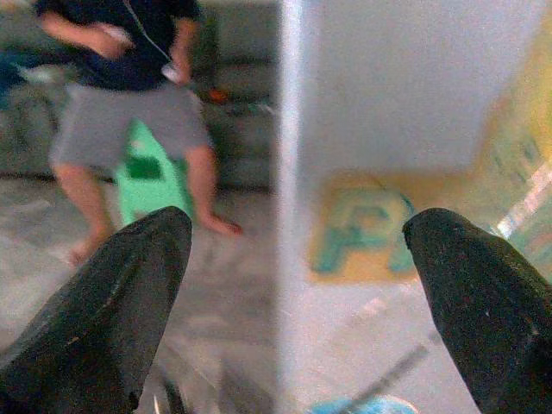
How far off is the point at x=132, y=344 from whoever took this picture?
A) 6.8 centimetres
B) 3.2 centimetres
A) 6.8 centimetres
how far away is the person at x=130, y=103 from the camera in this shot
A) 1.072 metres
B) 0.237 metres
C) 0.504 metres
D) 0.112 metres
A) 1.072 metres
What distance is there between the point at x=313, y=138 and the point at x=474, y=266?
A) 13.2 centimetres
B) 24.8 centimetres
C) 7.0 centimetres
C) 7.0 centimetres
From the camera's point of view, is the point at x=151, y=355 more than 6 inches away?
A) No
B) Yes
A) No
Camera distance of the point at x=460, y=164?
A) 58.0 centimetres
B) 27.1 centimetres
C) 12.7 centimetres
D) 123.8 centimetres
C) 12.7 centimetres
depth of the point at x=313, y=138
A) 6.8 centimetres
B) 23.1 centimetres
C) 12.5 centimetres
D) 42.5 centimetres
C) 12.5 centimetres
